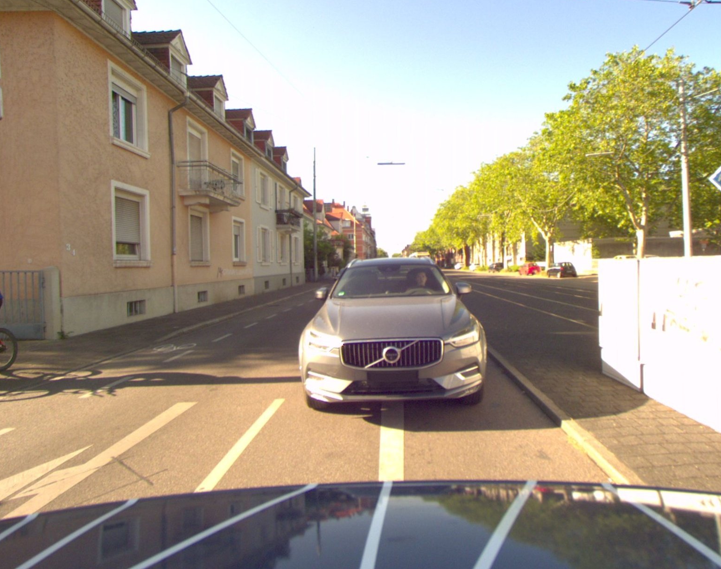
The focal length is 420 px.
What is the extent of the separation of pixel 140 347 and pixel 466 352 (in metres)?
8.25

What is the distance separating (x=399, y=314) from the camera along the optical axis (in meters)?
4.80

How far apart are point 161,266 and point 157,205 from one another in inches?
75.2

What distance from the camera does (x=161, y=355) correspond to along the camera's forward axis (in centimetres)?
907

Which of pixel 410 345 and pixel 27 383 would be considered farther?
pixel 27 383

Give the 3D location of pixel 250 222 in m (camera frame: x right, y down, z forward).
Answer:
(-5.53, -3.19, 22.06)

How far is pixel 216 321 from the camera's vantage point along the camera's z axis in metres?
13.4

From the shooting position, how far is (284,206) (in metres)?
29.3

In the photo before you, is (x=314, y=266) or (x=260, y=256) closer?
(x=260, y=256)

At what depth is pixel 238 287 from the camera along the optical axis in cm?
2032

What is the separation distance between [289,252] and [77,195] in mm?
19719

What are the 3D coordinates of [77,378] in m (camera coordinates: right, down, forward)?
(-4.61, 1.53, 7.39)

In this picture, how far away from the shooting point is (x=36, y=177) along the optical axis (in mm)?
9611

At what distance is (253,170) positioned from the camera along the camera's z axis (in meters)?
22.8

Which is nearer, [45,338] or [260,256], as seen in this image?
[45,338]

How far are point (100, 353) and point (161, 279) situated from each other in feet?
16.5

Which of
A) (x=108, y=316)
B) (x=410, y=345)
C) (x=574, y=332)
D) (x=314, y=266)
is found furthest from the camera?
(x=314, y=266)

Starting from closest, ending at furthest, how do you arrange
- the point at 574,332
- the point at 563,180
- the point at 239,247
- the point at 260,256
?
the point at 574,332 → the point at 239,247 → the point at 260,256 → the point at 563,180

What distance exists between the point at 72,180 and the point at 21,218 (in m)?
1.30

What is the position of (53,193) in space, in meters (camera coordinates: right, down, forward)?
(-6.62, -1.99, 9.65)

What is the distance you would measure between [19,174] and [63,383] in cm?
542

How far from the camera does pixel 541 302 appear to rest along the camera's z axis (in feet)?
49.2

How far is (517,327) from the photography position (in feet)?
31.6
